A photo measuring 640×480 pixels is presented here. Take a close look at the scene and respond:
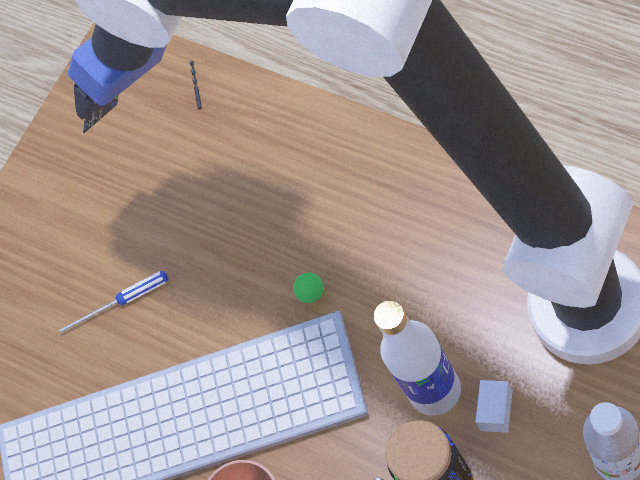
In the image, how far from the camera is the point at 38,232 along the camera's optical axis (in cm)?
201.0

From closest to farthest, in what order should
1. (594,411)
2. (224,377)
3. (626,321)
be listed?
(594,411) < (626,321) < (224,377)

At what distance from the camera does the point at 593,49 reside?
8.539ft

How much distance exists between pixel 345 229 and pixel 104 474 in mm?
401

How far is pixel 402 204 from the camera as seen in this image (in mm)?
1891

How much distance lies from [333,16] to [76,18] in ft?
5.783

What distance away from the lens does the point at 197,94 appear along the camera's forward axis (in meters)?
2.025

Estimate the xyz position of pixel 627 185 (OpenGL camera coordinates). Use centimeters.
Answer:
(47.9, 8.5, -248.9)

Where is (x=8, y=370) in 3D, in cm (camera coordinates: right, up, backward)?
(-37.8, -15.8, -194.0)

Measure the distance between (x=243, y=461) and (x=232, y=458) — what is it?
0.089 metres

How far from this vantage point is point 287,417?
5.906ft

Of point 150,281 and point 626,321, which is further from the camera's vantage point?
point 150,281

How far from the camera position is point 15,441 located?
6.163 ft

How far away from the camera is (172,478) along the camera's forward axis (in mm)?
1820

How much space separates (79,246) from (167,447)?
12.07 inches

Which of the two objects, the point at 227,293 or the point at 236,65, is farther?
the point at 236,65

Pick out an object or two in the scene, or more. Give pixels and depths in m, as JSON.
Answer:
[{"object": "ball", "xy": [308, 287], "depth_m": 1.841}, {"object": "bottle", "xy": [416, 361], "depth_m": 1.640}]

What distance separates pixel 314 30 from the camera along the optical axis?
4.130 ft
